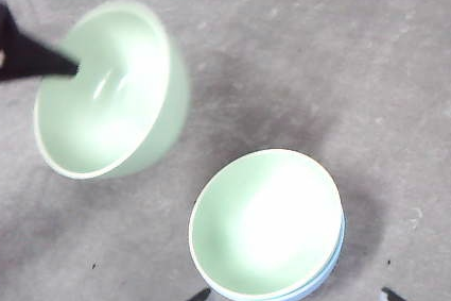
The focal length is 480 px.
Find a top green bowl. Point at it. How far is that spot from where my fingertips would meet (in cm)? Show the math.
Where the fingertips would meet: at (296, 300), depth ≈ 13.4 cm
Top green bowl: at (108, 121), depth ≈ 45.5 cm
Forward = object depth − fingertip depth = 45.5 − 13.4 = 32.1 cm
Right of the fingertips ≈ -17.8 cm
Down from the fingertips ≈ -10.7 cm
Distance = √(forward² + right² + down²) = √(32.1² + (-17.8)² + (-10.7)²) = 38.2 cm
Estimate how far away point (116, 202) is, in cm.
53.4
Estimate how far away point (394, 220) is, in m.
0.449
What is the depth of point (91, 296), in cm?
48.0
